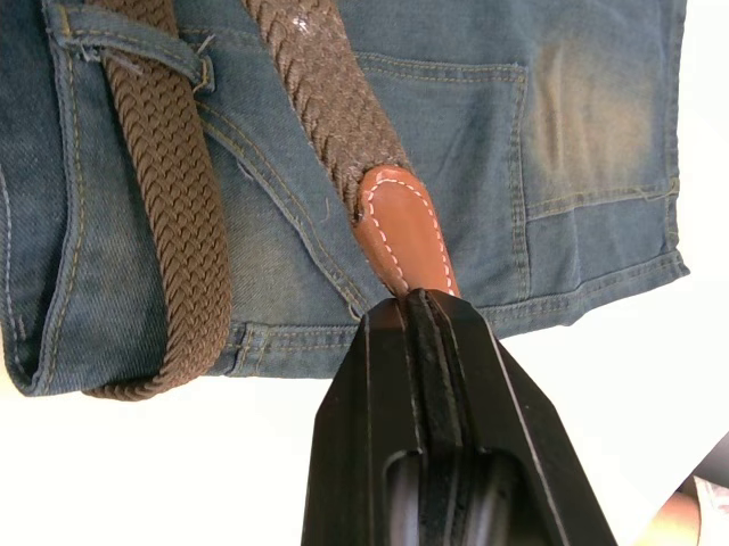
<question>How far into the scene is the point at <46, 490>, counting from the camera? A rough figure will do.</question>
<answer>16 cm</answer>
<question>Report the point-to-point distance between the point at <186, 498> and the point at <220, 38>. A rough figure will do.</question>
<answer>19 cm</answer>
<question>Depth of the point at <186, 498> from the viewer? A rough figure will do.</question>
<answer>19 cm</answer>
